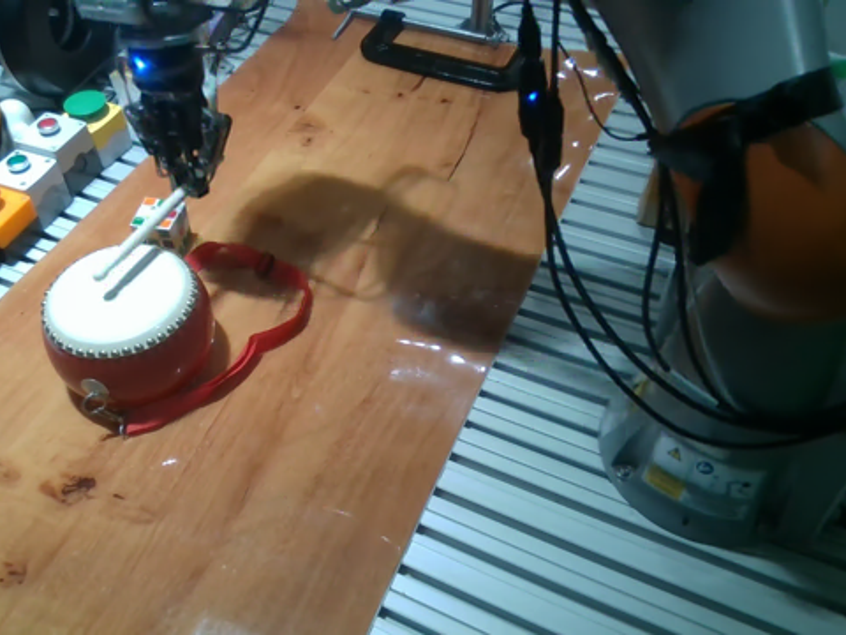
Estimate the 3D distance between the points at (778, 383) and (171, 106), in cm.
64.3
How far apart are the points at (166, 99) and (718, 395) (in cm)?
61.6
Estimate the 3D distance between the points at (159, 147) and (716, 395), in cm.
62.7
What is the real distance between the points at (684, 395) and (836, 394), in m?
0.113
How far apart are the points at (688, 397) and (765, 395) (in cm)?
6.0
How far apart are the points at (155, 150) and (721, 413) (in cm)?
64.4
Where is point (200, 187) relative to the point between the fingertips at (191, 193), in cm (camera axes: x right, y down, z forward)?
1.5, -0.3, -2.2
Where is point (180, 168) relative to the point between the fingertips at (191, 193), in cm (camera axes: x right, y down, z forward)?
-1.1, -2.7, -0.6
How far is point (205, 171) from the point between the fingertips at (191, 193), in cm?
3.9
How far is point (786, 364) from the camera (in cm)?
65.0
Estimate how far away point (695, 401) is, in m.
0.683
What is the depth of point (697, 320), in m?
0.691
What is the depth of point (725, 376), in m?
0.665
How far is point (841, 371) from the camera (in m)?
0.649
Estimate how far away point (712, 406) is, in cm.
67.2
